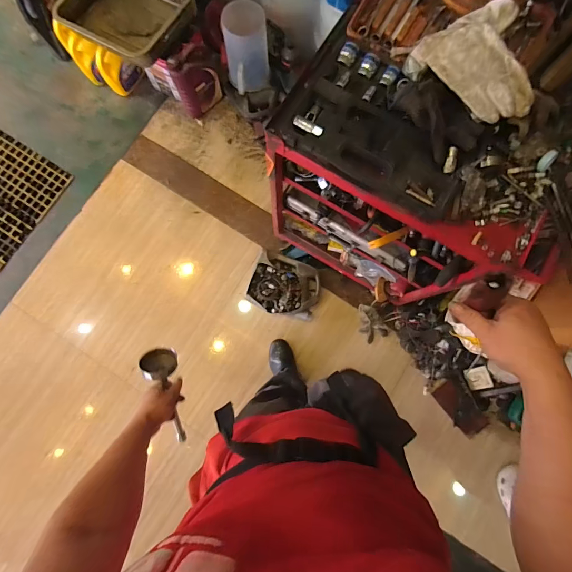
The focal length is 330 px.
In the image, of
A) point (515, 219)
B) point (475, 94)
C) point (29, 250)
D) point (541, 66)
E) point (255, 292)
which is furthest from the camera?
point (29, 250)

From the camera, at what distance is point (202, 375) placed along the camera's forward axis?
4.861 feet

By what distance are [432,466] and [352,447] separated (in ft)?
4.316

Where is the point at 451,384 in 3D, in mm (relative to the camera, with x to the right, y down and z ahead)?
(711, 422, 1427)

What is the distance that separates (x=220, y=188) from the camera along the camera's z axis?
5.234 ft

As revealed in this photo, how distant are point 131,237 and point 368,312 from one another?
1150 millimetres

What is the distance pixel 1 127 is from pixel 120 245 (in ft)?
3.219

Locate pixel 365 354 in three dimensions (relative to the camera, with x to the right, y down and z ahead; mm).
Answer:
(352, 303, 1476)

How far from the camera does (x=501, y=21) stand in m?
0.678

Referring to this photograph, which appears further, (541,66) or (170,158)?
(170,158)

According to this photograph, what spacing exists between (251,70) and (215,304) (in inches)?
40.89

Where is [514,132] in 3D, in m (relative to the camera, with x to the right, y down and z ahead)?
(0.489, -0.327, 0.710)

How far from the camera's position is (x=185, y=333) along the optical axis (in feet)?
4.885

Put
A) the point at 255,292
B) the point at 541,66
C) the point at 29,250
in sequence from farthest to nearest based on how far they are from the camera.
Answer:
1. the point at 29,250
2. the point at 255,292
3. the point at 541,66

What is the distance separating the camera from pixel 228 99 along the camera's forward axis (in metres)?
1.634

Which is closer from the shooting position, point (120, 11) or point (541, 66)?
point (541, 66)

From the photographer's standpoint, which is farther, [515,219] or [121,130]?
[121,130]

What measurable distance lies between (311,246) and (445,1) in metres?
0.863

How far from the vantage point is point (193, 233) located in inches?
60.54

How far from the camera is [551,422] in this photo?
0.344 meters

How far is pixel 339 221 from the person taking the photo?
3.587 feet

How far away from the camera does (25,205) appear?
164.9 centimetres

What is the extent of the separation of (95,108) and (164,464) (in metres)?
1.742
